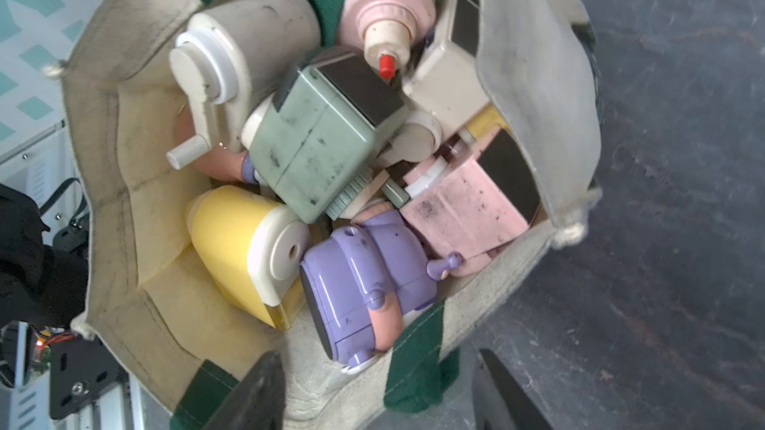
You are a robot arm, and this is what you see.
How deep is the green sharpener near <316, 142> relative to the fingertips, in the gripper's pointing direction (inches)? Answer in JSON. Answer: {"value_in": 4.4}
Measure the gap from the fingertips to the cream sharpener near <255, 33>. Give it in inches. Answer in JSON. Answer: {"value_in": 6.4}
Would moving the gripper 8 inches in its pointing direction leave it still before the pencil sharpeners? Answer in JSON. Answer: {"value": false}
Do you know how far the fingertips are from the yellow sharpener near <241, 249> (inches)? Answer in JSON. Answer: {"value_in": 5.7}
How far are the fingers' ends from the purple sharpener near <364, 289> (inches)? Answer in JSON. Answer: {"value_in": 4.1}
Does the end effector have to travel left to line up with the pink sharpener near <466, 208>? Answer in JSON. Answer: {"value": false}
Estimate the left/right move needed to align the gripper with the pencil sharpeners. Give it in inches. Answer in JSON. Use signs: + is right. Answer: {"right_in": -0.9}
